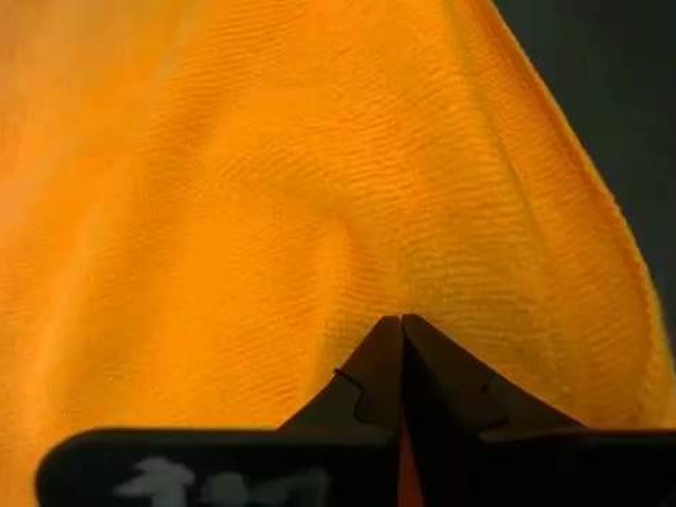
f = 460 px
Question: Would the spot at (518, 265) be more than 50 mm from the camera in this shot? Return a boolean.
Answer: True

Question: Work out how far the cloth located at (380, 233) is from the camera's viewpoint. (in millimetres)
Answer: 116 mm

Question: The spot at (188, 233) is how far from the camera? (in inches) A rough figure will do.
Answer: 5 in

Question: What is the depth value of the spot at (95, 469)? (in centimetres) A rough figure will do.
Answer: 4 cm

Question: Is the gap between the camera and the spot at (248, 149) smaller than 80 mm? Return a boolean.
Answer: False

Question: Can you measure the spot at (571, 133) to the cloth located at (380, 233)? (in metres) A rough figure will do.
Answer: 0.05 m

